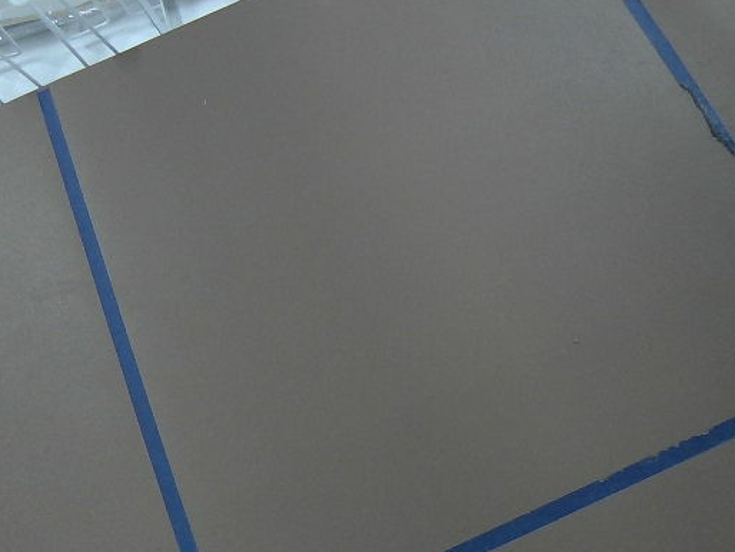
Estimate the distance between the camera and pixel (612,77). A rough figure will do. Answer: 17 in
I want to know how far pixel (286,342) is from the camera. A rough figure will do. Answer: 17 in
At what distance from the camera does pixel (150,329) appear? A rough figure will do. Answer: 17 in
How much distance separates the camera from pixel (681,19)? A rough figure will do. Answer: 17 in
Tell me how far into the scene pixel (644,329) sits, measured from the camera. A rough figure will do. Answer: 16 in
What distance separates pixel (576,525) from the camera? A rough figure will do. Answer: 15 in
Find the distance between pixel (681,19) and pixel (286,342). A rough figure will do. Answer: 13 in
